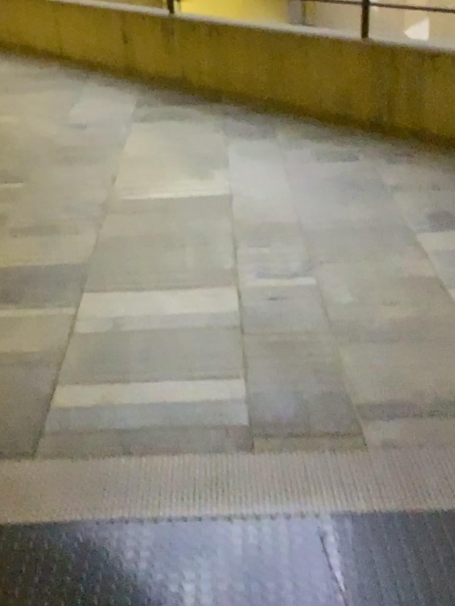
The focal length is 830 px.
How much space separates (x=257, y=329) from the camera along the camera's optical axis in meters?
2.80

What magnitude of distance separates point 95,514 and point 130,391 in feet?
1.79

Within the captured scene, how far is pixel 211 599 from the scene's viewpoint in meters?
1.78

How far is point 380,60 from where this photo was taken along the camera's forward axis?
185 inches

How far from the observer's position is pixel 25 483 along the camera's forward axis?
2.12m

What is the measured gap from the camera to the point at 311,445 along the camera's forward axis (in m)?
2.26

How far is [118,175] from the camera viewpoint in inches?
164

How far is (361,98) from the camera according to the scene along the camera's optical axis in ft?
15.8

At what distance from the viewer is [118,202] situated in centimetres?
385

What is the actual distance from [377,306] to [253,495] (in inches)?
41.4

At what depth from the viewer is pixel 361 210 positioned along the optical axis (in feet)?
12.0

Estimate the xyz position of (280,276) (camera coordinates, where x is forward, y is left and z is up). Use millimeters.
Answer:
(3138, -200, 104)

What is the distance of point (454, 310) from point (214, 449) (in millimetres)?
1077

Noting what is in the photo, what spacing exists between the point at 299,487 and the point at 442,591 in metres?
0.44

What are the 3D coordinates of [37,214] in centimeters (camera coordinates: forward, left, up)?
(376, 88, 41)

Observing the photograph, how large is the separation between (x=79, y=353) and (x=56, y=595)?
102cm

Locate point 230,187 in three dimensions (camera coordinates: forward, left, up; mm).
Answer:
(3972, -14, 561)
